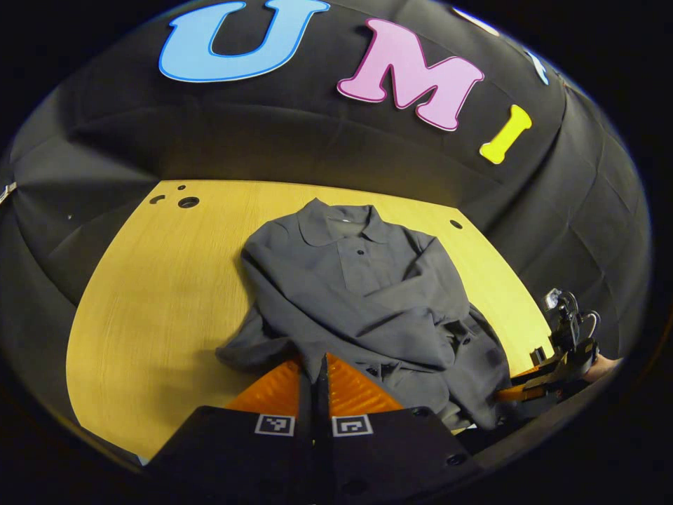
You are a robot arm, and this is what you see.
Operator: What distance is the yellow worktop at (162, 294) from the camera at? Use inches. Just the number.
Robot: 10.7
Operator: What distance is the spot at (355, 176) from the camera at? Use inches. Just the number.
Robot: 23.2
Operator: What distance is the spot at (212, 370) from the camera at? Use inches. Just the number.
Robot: 8.5
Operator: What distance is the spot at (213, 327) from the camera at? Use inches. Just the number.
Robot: 10.4
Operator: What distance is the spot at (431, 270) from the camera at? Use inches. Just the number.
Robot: 17.2
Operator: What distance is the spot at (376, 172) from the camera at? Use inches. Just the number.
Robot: 22.8
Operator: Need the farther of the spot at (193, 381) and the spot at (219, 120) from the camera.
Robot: spot at (219, 120)
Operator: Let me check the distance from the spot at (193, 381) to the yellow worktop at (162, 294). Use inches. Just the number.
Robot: 6.6
